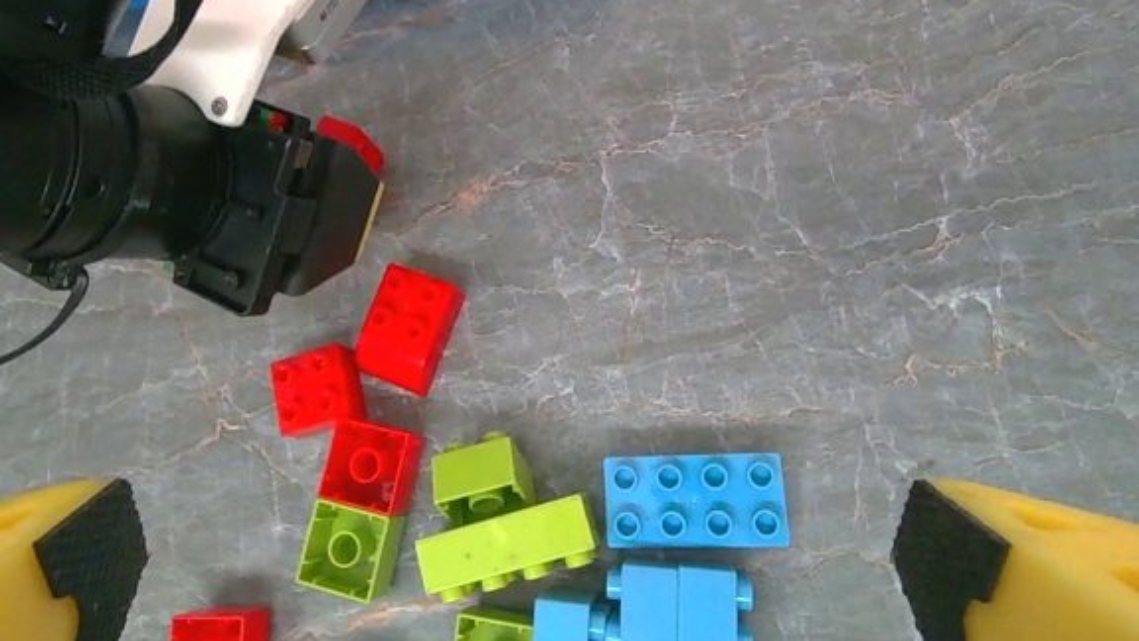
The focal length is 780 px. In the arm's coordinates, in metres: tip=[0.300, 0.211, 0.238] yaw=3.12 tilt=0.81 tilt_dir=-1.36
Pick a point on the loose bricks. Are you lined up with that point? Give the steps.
Loose bricks: at (695, 499)
Where the gripper would land if it went straight down: (648, 500)
Offset right in the picture ≈ 0.016 m
Offset up in the picture ≈ 0.000 m
Picture right, in the arm's axes = (cos(yaw), sin(yaw)) = (cos(3.12), sin(3.12)) = (-1.000, 0.022)
Picture up, in the arm's axes = (-sin(yaw), cos(yaw)) = (-0.022, -1.000)
Move = offset right × picture right + offset up × picture up = 0.016 × (-1.000, 0.022) + 0.000 × (-0.022, -1.000) = (-0.016, 0.000) m
New position = tip + move = (0.300, 0.211) + (-0.016, 0.000) = (0.284, 0.211) m
Length of the move = √((-0.016)² + 0.000²) = 0.016 m
Lined up (within 0.02 m)? 0.016 < 0.02, so yes
